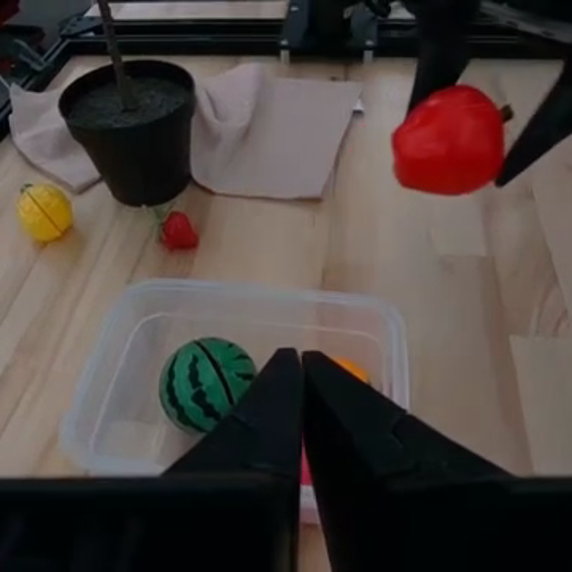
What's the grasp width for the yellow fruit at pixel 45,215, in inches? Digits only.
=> 1.8
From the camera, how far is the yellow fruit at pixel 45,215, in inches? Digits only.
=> 17.9
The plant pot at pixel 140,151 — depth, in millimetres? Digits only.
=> 442
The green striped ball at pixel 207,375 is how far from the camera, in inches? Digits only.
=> 12.1
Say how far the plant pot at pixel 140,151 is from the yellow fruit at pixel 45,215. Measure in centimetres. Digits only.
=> 10.3
